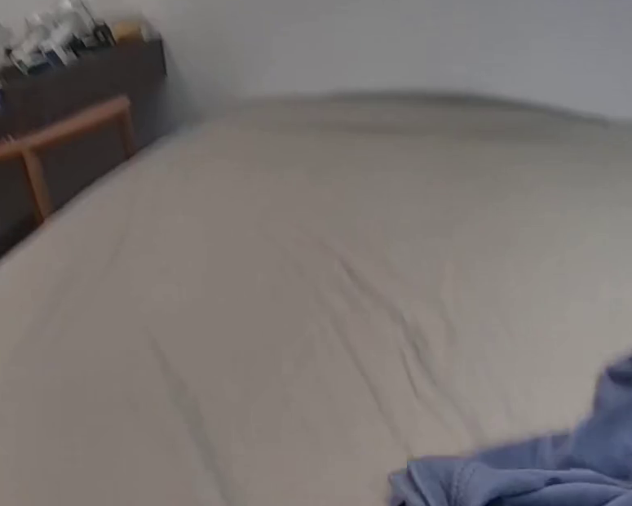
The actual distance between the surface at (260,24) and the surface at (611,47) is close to 1045 mm.
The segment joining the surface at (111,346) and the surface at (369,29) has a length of 1135 mm.
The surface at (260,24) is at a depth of 1365 mm.
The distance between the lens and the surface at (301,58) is 1379 mm.
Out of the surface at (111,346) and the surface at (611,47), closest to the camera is the surface at (111,346).
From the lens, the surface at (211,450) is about 367 mm away.
